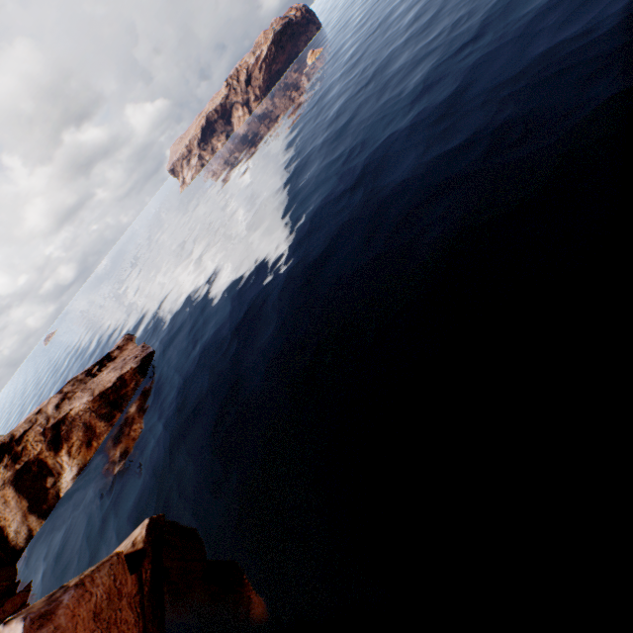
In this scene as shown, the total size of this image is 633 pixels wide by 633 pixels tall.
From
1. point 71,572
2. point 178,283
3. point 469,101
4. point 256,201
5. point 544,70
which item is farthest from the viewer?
point 178,283

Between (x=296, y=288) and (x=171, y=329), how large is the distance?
2826cm

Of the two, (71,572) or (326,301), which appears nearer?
(326,301)

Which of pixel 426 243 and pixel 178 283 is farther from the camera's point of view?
pixel 178 283

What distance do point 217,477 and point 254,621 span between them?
30.2ft

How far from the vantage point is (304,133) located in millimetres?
59688

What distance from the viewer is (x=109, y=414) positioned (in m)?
43.0

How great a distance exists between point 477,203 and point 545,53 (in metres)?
14.7

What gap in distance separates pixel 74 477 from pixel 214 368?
28173mm

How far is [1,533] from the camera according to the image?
39844mm

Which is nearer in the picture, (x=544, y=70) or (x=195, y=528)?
(x=195, y=528)

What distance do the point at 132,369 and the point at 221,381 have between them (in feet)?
75.3

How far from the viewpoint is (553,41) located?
24.0 m

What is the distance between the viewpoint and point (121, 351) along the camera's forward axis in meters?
57.8

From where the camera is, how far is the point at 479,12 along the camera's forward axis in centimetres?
3584

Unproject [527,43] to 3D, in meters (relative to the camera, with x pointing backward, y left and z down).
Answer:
(-26.12, -17.43, -22.57)

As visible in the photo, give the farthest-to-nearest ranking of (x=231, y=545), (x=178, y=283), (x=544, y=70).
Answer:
(x=178, y=283), (x=544, y=70), (x=231, y=545)

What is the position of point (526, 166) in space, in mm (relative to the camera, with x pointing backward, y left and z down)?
(-19031, -12638, -9010)

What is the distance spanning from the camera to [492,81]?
26562mm

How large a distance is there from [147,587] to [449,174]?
33350 millimetres

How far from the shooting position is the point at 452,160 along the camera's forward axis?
2425 centimetres

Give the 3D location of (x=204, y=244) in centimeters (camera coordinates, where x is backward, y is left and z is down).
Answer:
(-6519, 2312, -1477)

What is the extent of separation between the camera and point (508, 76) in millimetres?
25328
